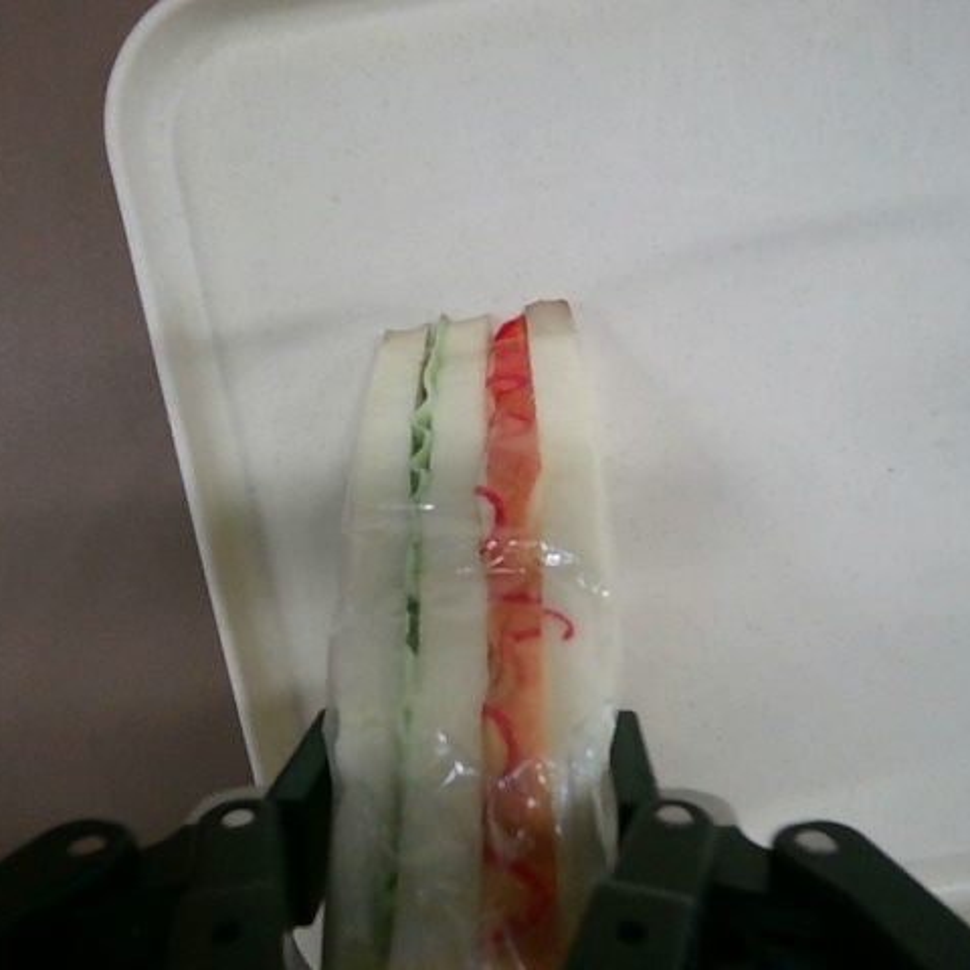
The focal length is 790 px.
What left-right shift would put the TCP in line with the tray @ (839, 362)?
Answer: 88 millimetres to the right
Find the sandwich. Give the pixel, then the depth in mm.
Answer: (475, 587), 142 millimetres
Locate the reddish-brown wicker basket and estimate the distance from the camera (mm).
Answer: I can't see the reddish-brown wicker basket here.
